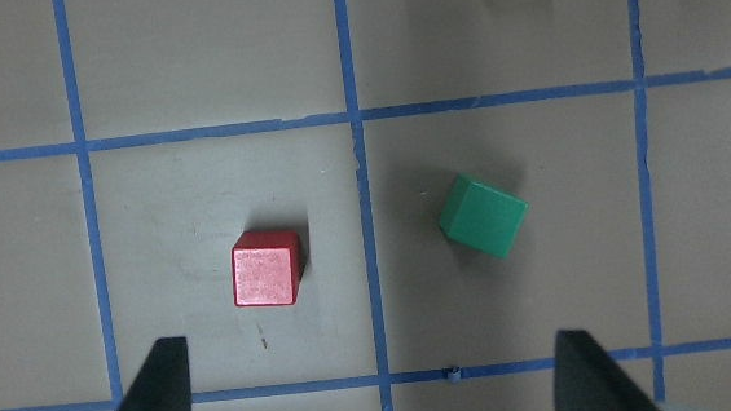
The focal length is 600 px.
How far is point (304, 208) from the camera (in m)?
0.520
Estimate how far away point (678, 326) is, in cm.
52.0
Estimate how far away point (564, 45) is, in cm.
50.3
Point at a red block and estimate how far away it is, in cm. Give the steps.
Pixel: (267, 265)
Opposite edges: (266, 231), (266, 305)
Span in the image = 305 - 231 = 74 px
Real span: about 6.1 cm
Distance = focal length * real span / span in the image = 600 * 6.1 / 74 = 49.5 cm
